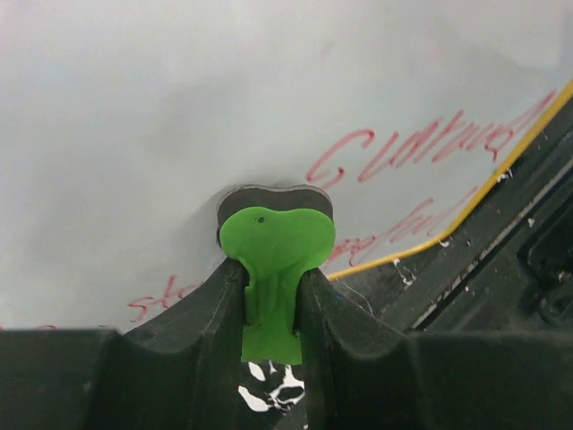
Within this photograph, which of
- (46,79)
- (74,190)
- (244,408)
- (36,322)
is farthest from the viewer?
(244,408)

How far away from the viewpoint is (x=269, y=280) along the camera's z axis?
0.407 ft

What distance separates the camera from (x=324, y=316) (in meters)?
0.09

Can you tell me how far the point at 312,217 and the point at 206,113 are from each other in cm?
4.2

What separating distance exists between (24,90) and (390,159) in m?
0.12

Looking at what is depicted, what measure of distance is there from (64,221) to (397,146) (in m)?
0.12

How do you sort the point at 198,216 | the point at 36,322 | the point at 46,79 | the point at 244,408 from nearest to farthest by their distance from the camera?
the point at 46,79
the point at 198,216
the point at 36,322
the point at 244,408

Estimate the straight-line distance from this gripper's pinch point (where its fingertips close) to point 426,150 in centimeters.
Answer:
8.0

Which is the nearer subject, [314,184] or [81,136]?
[81,136]

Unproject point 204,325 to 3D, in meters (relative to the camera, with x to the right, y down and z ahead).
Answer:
(-0.017, 0.023, 0.081)

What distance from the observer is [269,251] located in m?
0.12

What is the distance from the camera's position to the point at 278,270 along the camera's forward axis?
123 millimetres

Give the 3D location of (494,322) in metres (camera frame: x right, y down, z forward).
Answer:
(0.154, 0.079, 0.287)

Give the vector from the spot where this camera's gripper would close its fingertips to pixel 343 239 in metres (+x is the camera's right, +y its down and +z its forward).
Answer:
(0.035, -0.007, 0.050)

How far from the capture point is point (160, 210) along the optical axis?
0.426ft

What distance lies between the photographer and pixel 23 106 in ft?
0.28

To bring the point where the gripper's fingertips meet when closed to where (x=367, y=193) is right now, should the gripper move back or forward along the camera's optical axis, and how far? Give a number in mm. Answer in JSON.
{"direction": "forward", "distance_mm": 23}

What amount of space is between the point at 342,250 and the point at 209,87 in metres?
0.13

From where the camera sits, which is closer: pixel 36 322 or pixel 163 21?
pixel 163 21

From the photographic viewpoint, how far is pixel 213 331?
0.08m

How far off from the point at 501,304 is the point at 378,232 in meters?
0.15

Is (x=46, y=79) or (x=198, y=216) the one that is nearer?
(x=46, y=79)

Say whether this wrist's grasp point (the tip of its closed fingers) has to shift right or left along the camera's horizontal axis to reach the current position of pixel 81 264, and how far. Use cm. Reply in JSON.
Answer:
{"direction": "left", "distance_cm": 6.9}

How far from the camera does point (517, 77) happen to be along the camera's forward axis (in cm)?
14.1

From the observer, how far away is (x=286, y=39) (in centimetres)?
9.6

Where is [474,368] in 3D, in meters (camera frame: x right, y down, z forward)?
(0.015, 0.012, 0.031)

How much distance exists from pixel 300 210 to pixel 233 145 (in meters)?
0.03
